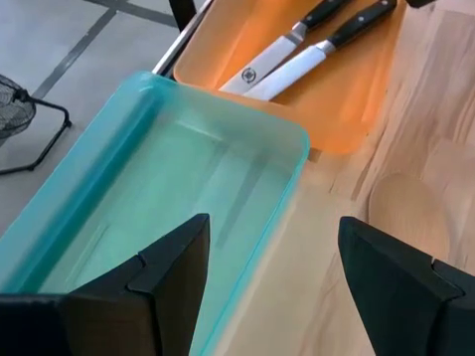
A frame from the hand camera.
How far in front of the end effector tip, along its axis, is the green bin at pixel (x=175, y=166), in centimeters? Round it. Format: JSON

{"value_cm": 22}

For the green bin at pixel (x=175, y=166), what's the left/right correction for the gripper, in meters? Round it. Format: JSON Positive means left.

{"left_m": 0.08}

